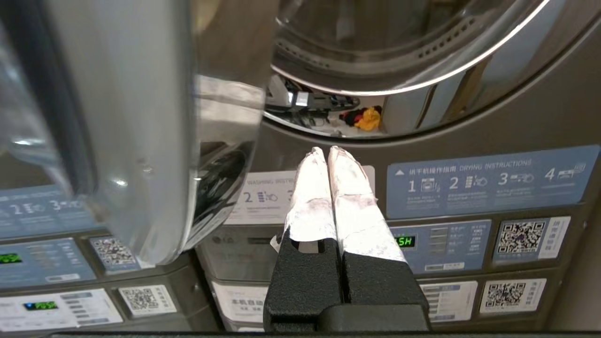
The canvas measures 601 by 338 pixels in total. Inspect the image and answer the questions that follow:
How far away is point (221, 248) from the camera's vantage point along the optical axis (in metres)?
0.53

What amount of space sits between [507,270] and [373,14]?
47.1 cm

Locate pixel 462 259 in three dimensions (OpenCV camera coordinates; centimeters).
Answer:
(26.5, 14.8, 49.6)

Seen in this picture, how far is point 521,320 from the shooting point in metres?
0.58

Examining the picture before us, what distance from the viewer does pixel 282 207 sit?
0.47 metres

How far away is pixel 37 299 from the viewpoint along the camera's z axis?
61.6cm

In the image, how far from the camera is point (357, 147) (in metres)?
0.41

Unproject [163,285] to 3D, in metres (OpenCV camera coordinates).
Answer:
(-0.278, 0.236, 0.613)

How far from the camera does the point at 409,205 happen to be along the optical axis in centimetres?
45.0

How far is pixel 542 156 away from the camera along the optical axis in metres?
0.41

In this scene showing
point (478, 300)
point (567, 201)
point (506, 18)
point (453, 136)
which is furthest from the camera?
point (478, 300)

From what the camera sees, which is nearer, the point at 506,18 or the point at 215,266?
the point at 506,18

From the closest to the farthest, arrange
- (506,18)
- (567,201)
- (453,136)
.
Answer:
(506,18)
(453,136)
(567,201)

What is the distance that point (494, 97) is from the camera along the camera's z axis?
375 mm

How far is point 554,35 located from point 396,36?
0.18 m

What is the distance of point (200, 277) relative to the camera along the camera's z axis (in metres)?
0.65

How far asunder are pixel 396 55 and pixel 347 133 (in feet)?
0.36

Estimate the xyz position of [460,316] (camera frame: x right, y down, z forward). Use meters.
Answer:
(0.300, 0.277, 0.567)

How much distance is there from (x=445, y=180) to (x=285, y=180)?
22.8 cm

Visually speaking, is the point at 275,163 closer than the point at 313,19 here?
No

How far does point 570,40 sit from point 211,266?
0.62 meters

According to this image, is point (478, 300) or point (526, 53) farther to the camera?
point (478, 300)

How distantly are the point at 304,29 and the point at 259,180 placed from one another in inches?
8.41
